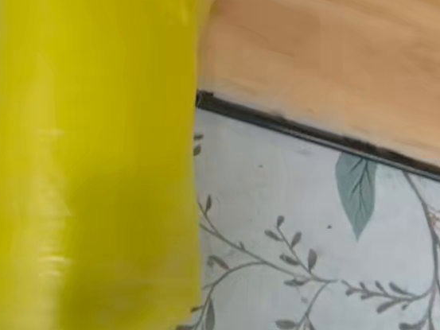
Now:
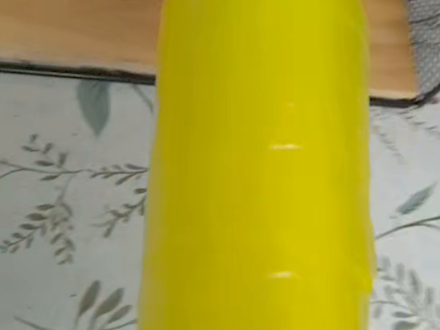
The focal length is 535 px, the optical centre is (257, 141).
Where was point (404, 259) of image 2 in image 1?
out of view
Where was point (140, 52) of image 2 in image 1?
[436, 136]
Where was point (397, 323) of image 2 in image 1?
out of view
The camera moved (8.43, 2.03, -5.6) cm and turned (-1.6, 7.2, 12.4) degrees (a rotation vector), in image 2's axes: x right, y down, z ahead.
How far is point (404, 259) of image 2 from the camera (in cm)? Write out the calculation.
Same point in image 1: out of view, so can't triangulate
Estimated depth ≈ 24.6 cm
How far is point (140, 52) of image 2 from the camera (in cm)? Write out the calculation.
Same point in image 1: (436, 136)
Lens distortion: small, but non-square pixels can throw off triangulation
Estimated depth ≈ 23.5 cm
